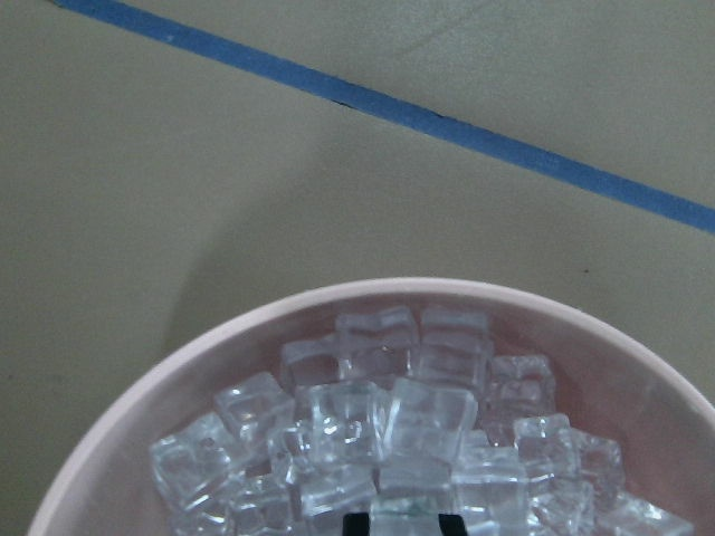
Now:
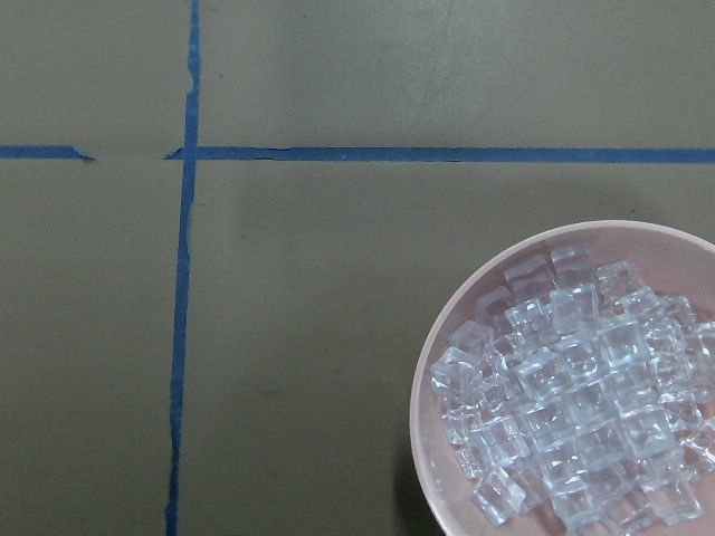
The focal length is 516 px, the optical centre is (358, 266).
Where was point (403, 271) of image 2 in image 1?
[209, 254]
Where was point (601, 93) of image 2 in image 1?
[602, 74]
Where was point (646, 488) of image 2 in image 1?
out of view
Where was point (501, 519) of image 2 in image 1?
out of view
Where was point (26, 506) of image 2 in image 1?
out of view
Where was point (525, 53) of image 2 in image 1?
out of view
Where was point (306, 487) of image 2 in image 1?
out of view
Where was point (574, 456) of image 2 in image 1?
out of view
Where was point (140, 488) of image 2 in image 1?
out of view
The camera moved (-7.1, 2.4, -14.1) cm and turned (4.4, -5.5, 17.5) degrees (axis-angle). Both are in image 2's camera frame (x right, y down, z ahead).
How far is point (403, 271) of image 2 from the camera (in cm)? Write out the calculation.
Same point in image 1: (209, 254)
Lens distortion: small
Without the rotation = (209, 254) rotated by (-4.4, 5.5, -17.5) degrees = (269, 330)
Disparity in x = 269 - 403 = -134 px
Pixels from centre = 269 - 358 = -89 px
Depth = (focal length * move right - pixels from centre * move ahead) / disparity = (516 * (-7.1) - (-89) * (-14.1)) / (-134) = (-3663.6 - 1254.9) / (-134) = -4918.5 / (-134) = 36.7 cm
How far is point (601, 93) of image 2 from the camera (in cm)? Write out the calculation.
Same point in image 1: (602, 74)
Lens distortion: small
Without the rotation = (602, 74) rotated by (-4.4, 5.5, -17.5) degrees = (590, 38)
Disparity in y = 38 - 93 = -55 px
Pixels from centre = 38 - 266 = -228 px
Depth = (focal length * move down - pixels from centre * move ahead) / disparity = (516 * 2.4 - (-228) * (-14.1)) / (-55) = (1238.4 - 3214.8) / (-55) = -1976.4 / (-55) = 35.9 cm
